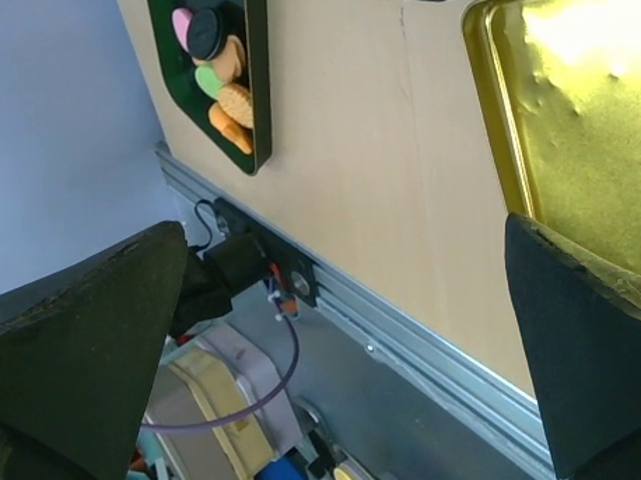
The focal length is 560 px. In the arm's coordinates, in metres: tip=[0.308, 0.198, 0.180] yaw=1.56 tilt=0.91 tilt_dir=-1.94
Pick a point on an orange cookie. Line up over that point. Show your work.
Orange cookie: at (234, 97)
Spot straight below the gripper: (628, 70)
Gap right in the picture ≈ -0.313 m
Gap up in the picture ≈ -0.126 m
Picture right, in the arm's axes = (cos(yaw), sin(yaw)) = (cos(1.56), sin(1.56)) = (0.011, 1.000)
Picture up, in the arm's axes = (-sin(yaw), cos(yaw)) = (-1.000, 0.011)
Move = gap right × picture right + gap up × picture up = -0.313 × (0.011, 1.000) + (-0.126) × (-1.000, 0.011) = (0.123, -0.314) m
Target = tip + move = (0.308, 0.198) + (0.123, -0.314) = (0.431, -0.116) m
Distance to move = √(0.123² + (-0.314)²) = 0.337 m
Lined up before moving (within 0.02 m)? 0.337 ≥ 0.02, so no
